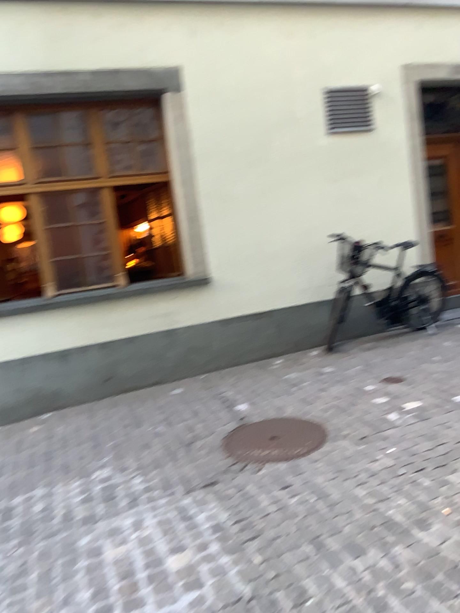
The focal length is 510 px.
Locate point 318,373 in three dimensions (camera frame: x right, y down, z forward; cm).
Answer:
(84, 69, 477)

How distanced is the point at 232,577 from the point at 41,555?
41.2 inches

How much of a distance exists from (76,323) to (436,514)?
3638 mm

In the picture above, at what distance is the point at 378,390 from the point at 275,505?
5.92ft

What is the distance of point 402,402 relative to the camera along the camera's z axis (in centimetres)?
375

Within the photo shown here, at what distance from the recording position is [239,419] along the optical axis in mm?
3949

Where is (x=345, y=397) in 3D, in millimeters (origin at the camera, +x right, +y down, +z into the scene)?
(922, 776, 4047)

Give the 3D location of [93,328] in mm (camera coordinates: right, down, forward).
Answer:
(-1319, 275, 4965)

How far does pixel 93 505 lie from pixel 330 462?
4.56ft

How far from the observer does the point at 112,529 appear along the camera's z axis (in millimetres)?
2615

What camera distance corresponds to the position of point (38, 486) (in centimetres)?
331

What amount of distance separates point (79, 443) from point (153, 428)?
0.57 meters

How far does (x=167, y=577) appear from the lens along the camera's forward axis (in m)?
2.14

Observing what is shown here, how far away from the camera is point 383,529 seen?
7.24 ft

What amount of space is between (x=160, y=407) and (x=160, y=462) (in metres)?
1.14

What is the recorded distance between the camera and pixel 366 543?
2.13 metres

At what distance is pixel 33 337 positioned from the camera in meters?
4.78

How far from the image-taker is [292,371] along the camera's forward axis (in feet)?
16.4
